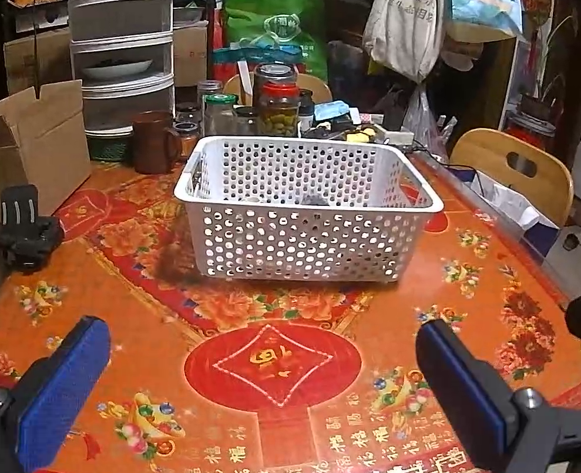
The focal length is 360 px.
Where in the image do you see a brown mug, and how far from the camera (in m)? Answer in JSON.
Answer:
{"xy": [151, 142], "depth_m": 0.704}

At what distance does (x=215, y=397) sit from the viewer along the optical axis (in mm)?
329

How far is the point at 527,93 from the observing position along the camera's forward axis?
87.92 inches

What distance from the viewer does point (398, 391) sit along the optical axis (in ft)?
1.156

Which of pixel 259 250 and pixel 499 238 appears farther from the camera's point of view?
pixel 499 238

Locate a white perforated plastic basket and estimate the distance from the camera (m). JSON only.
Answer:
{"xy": [302, 218], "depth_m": 0.393}

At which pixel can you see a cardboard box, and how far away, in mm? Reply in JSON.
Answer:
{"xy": [37, 148], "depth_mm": 485}

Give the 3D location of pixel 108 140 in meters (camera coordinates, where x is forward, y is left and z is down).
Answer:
(0.759, 0.426, -0.223)

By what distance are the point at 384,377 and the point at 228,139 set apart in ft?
1.351

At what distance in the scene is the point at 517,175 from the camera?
92.5cm

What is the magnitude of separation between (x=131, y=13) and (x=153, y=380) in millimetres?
695

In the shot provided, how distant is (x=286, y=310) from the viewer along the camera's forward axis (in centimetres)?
44.1

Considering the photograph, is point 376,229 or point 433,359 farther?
point 376,229

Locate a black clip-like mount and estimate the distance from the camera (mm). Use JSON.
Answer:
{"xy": [29, 229], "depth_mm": 427}

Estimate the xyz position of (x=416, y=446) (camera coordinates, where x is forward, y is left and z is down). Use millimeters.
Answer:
(296, -125, 204)

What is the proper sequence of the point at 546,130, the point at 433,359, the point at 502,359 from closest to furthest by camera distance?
the point at 433,359, the point at 502,359, the point at 546,130

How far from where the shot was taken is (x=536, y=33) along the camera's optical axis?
2.055 metres

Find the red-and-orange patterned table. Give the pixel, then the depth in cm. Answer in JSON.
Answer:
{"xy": [272, 430], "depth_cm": 30.6}

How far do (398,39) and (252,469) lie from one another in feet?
3.931

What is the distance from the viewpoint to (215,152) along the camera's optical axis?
0.562m

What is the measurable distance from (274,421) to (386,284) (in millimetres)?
261

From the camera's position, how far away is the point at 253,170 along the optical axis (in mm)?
583
